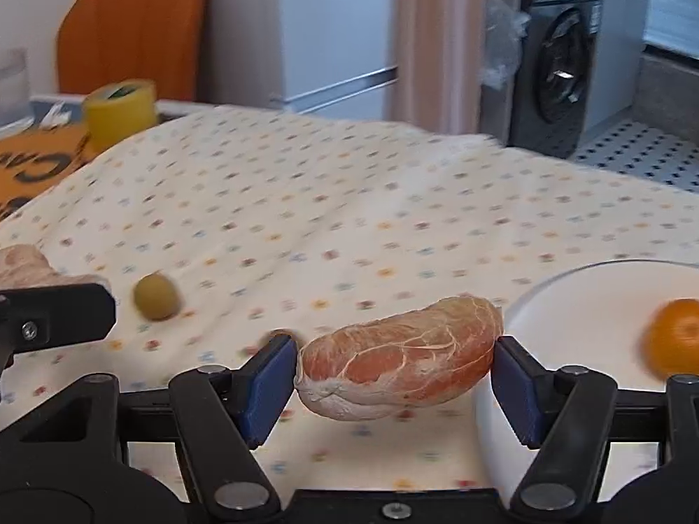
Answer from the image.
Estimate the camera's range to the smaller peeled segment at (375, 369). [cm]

About 12.8 cm.

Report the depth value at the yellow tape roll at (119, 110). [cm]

About 45.5 cm.

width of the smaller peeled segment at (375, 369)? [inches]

About 1.0 in.

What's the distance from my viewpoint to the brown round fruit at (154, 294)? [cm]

About 26.7 cm.

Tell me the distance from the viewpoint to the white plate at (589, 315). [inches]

About 9.9 in.

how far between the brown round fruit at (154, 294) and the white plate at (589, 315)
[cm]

About 23.4 cm.

